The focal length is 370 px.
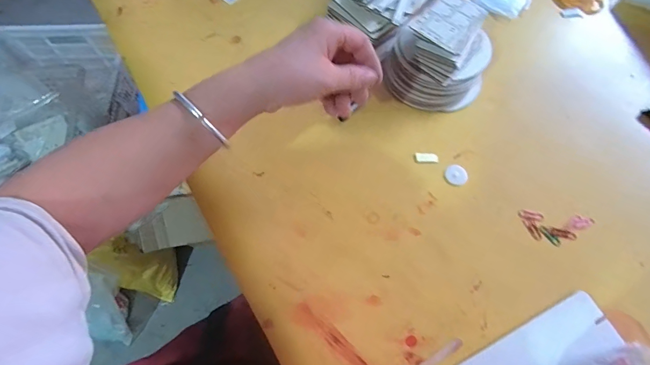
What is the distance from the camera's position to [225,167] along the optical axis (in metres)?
0.46

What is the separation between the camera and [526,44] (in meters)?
0.55

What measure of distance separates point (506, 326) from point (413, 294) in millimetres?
103

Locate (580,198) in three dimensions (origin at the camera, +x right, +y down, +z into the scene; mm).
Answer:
(316, 20, 460)

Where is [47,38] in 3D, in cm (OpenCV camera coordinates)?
(-91.8, -47.6, 122.9)

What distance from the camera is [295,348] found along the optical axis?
0.39 m

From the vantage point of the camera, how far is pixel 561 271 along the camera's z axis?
1.393 feet

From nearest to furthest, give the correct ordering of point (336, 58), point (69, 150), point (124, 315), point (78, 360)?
point (78, 360), point (69, 150), point (336, 58), point (124, 315)

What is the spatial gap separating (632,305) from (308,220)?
1.230 ft

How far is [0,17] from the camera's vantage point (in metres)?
1.71

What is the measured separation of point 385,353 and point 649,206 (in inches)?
14.52

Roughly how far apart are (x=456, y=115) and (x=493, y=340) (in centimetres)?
28.6

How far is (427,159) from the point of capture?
0.48 meters

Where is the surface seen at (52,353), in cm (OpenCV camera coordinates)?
(-17.7, 11.1, 24.1)

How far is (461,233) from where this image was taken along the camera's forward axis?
442 millimetres

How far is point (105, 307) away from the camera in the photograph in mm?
1027

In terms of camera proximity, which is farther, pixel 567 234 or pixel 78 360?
pixel 567 234

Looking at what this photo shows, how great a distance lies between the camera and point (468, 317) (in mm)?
405

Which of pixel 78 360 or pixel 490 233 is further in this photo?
pixel 490 233

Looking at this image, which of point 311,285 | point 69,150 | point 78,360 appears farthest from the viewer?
point 311,285

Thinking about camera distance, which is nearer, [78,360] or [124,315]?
[78,360]

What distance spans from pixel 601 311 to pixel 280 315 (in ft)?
1.14

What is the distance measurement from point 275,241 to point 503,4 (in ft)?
1.72
